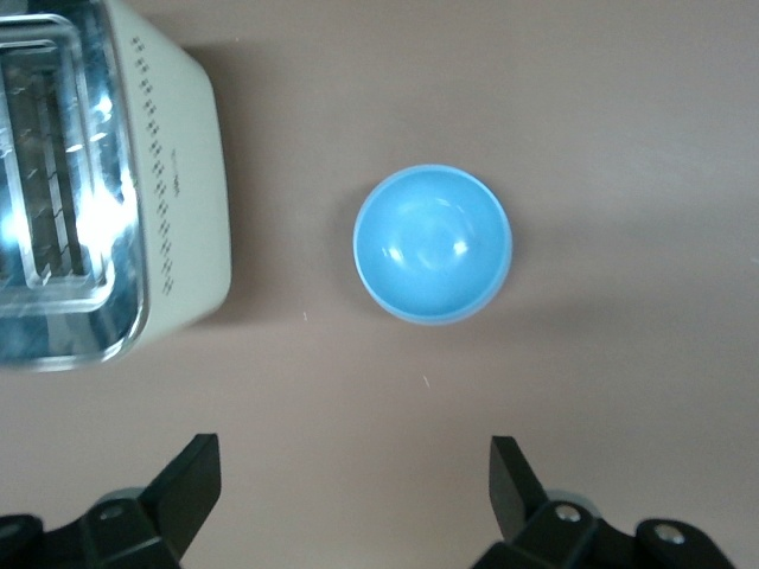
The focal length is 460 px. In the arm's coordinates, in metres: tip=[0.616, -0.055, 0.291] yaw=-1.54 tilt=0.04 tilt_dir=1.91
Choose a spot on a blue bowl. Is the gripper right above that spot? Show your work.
Blue bowl: at (433, 231)
Spot straight below the gripper: (384, 322)
Error right in the picture: about 0.048 m
Error up in the picture: about 0.088 m
Picture right, in the arm's axes = (cos(yaw), sin(yaw)) = (cos(-1.54), sin(-1.54)) = (0.031, -1.000)
Picture up, in the arm's axes = (-sin(yaw), cos(yaw)) = (1.000, 0.031)
Move = error right * picture right + error up * picture up = 0.048 * (0.031, -1.000) + 0.088 * (1.000, 0.031) = (0.089, -0.045) m
New position = tip + move = (0.616, -0.055) + (0.089, -0.045) = (0.705, -0.100) m
Distance to move = sqrt(0.089^2 + (-0.045)^2) = 0.100 m
Lined up (within 0.02 m)? 0.100 >= 0.02, so no
